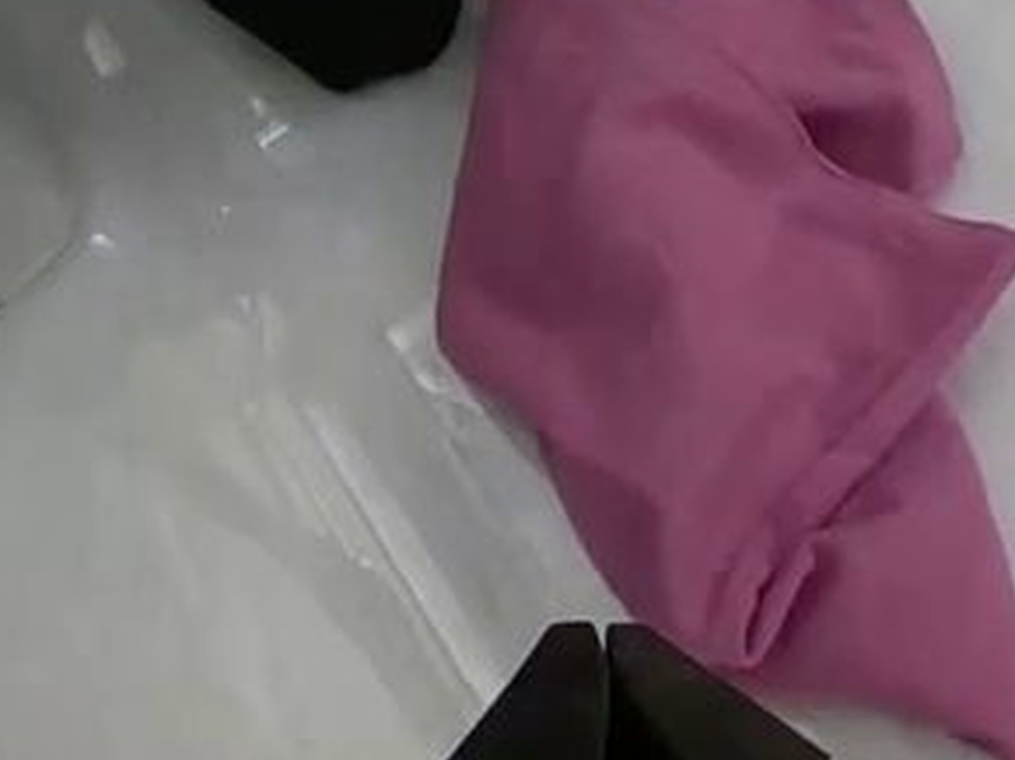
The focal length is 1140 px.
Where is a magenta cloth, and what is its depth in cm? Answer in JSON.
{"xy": [768, 334], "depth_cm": 27.1}
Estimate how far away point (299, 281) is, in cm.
35.1
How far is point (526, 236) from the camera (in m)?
0.294
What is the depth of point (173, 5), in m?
0.407
